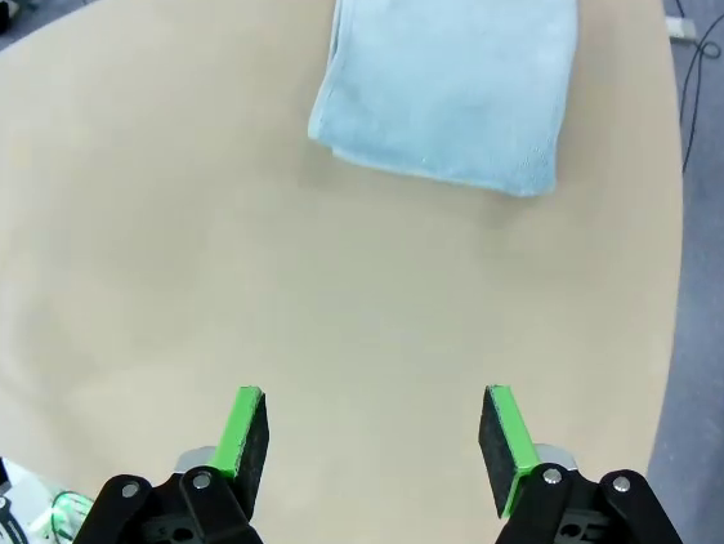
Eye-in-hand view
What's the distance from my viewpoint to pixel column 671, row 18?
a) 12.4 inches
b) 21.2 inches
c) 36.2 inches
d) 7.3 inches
c) 36.2 inches
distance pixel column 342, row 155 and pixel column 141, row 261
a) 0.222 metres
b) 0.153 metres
a) 0.222 metres
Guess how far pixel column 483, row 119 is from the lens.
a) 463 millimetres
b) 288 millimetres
b) 288 millimetres
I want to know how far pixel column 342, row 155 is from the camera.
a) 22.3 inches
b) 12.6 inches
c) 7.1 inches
b) 12.6 inches
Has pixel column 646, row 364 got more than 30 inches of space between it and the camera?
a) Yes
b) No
b) No
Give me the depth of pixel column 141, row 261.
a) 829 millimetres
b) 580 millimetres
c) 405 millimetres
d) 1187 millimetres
c) 405 millimetres
